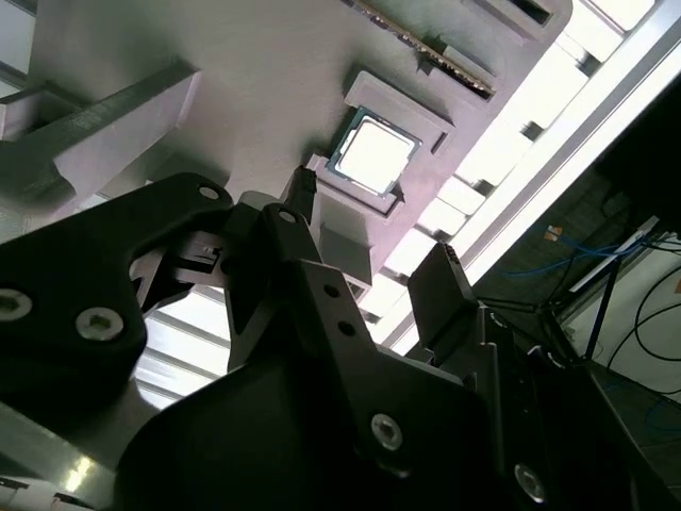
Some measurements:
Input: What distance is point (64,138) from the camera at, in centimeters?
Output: 11.6
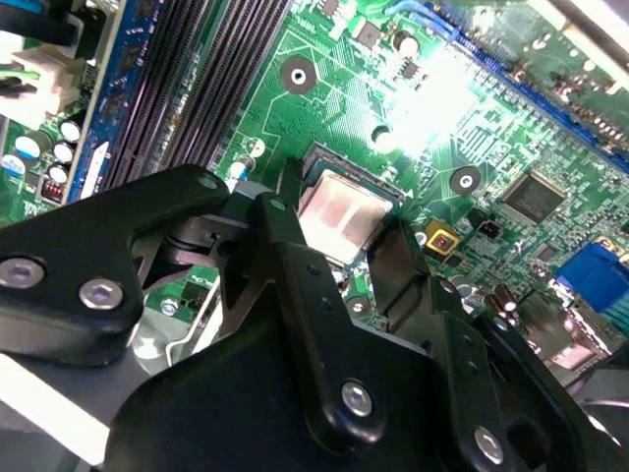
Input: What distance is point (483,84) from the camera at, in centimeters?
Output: 13.3
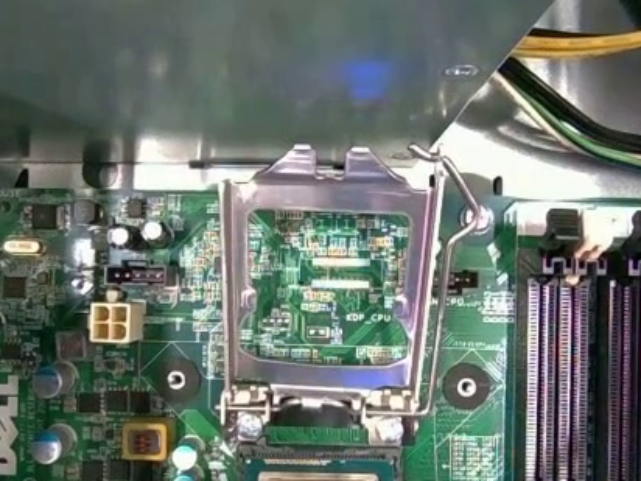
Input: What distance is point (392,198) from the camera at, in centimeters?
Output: 13.5
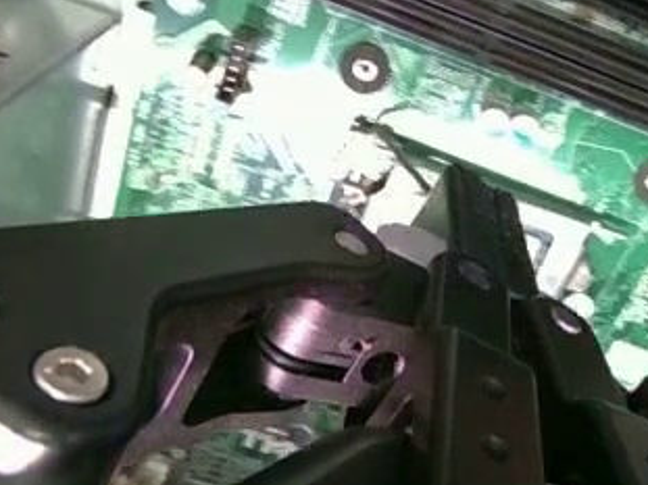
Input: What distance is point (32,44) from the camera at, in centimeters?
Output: 17.8
